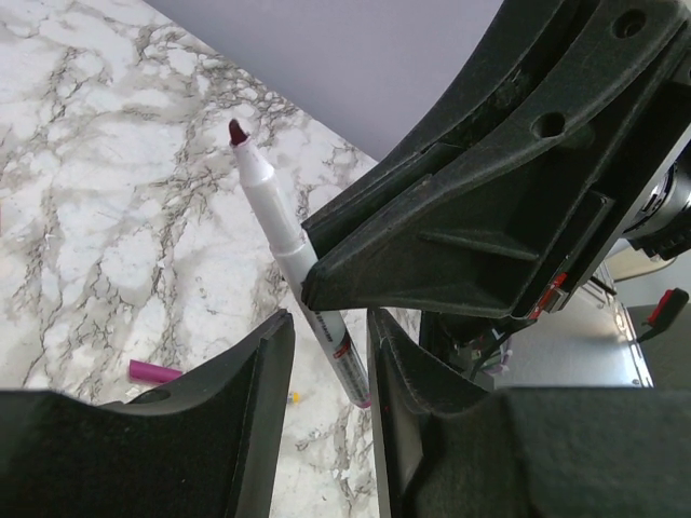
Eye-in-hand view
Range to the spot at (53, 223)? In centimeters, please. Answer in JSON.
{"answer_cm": 36.1}
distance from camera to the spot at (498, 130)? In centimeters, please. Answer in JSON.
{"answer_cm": 12.0}
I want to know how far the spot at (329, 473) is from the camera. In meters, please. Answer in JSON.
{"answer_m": 0.383}
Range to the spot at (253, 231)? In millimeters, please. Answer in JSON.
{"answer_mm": 482}
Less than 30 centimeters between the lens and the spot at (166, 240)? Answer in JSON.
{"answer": false}
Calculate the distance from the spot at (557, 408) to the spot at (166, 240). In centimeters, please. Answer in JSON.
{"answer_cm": 43.0}
